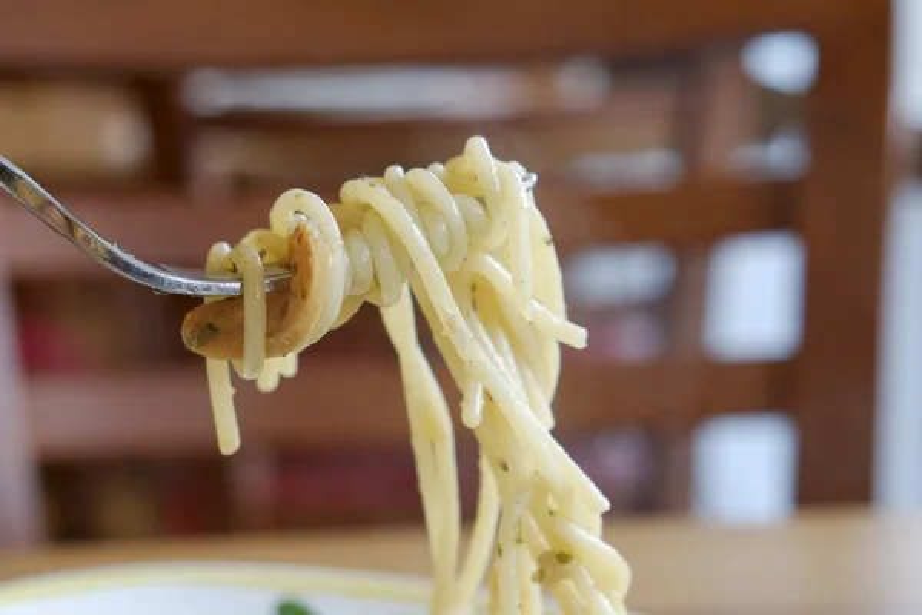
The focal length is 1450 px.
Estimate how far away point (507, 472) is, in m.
0.52
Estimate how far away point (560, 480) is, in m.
0.52
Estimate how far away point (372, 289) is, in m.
0.50
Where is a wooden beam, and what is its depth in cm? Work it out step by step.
Pixel: (360, 408)
Opposite edges: (28, 414), (784, 389)
Apparent size = √((784 − 28)² + (414 − 389)²) = 756 px
Physical size ≈ 37.0 cm
Depth = focal length × physical size ÷ apparent size = 1450 × 37.0 ÷ 756 = 71.0 cm
